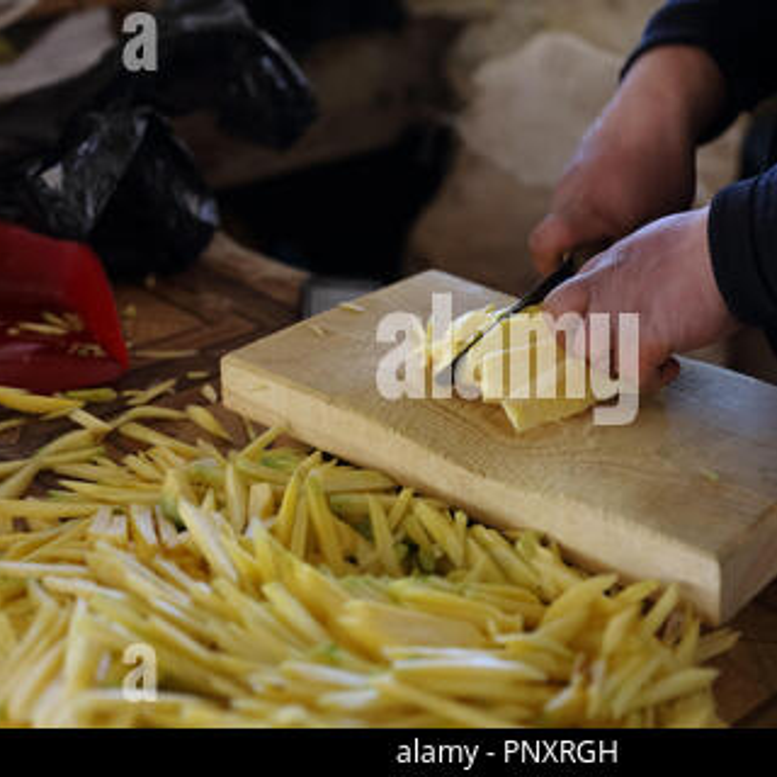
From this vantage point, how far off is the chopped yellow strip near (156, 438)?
Roughly 103.0 centimeters.

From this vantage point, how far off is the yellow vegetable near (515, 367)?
Roughly 94.6 centimeters.

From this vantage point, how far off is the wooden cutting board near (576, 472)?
Roughly 91.3 centimeters.

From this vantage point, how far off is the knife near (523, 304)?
Roughly 100.7 centimeters.

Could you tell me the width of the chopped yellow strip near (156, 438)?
0.8 centimeters, roughly.

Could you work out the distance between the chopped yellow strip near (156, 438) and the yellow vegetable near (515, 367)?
Straight line: 22.8 centimeters.

